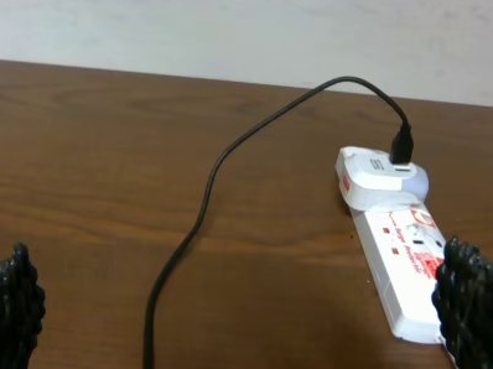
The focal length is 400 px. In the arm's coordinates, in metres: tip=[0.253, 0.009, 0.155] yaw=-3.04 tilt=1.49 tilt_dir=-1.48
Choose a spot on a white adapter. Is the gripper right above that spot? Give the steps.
White adapter: at (382, 187)
Going straight down, the gripper lands: below the image
Error right in the image ≈ 0.131 m
Error up in the image ≈ 0.206 m
Image right, in the arm's axes = (cos(yaw), sin(yaw)) = (cos(-3.04), sin(-3.04)) = (-0.995, -0.101)
Image up, in the arm's axes = (-sin(yaw), cos(yaw)) = (0.101, -0.995)
Move = error right × image right + error up × image up = 0.131 × (-0.995, -0.101) + 0.206 × (0.101, -0.995) = (-0.110, -0.218) m
New position = tip + move = (0.253, 0.009) + (-0.110, -0.218) = (0.143, -0.209) m
Length of the move = √((-0.110)² + (-0.218)²) = 0.244 m
Lined up (within 0.02 m)? 0.244 ≥ 0.02, so no
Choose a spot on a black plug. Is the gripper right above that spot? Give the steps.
Black plug: at (401, 141)
Going straight down, the gripper lands: below the image
Error right in the image ≈ 0.148 m
Error up in the image ≈ 0.231 m
Image right, in the arm's axes = (cos(yaw), sin(yaw)) = (cos(-3.04), sin(-3.04)) = (-0.995, -0.101)
Image up, in the arm's axes = (-sin(yaw), cos(yaw)) = (0.101, -0.995)
Move = error right × image right + error up × image up = 0.148 × (-0.995, -0.101) + 0.231 × (0.101, -0.995) = (-0.124, -0.245) m
New position = tip + move = (0.253, 0.009) + (-0.124, -0.245) = (0.129, -0.236) m
Length of the move = √((-0.124)² + (-0.245)²) = 0.275 m
Lined up (within 0.02 m)? 0.275 ≥ 0.02, so no
